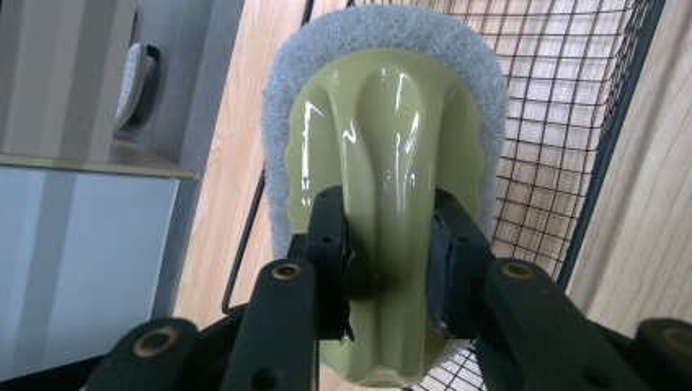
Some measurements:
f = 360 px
1. I'm trying to tell which is farther from the camera, the spot at (601, 25) or the scrubber at (384, 163).
The spot at (601, 25)
2. Do you think the spot at (510, 131) or the spot at (382, 194) is closer to the camera?
The spot at (382, 194)
3. Camera-to-spot at (108, 83) range?
1153 millimeters
4. How far away does the spot at (92, 181) sit from the point where this was shot?
1156 millimeters
5. is the spot at (335, 56) closer than 180 millimeters to the camera
(Y/N)
Y
6. Work out how far the spot at (665, 333) is from the camera's viewpoint.
57 millimeters
